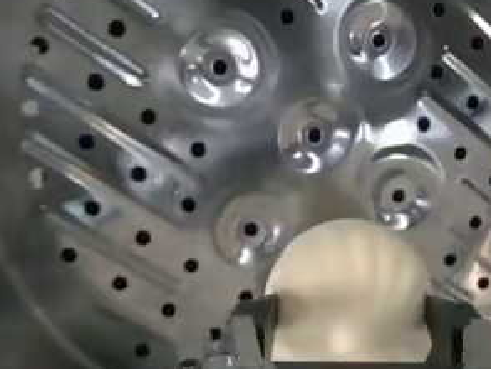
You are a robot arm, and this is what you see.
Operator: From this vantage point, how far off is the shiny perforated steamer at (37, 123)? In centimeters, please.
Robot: 23.0
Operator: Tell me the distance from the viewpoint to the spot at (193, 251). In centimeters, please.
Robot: 25.0
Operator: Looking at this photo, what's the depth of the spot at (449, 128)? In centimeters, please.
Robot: 25.0
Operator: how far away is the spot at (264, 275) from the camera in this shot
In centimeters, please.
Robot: 25.4
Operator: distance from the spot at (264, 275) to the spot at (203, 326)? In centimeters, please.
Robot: 3.6
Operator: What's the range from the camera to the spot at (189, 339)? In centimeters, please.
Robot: 25.9
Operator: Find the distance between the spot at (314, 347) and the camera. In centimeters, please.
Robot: 22.7
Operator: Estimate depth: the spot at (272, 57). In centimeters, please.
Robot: 23.5
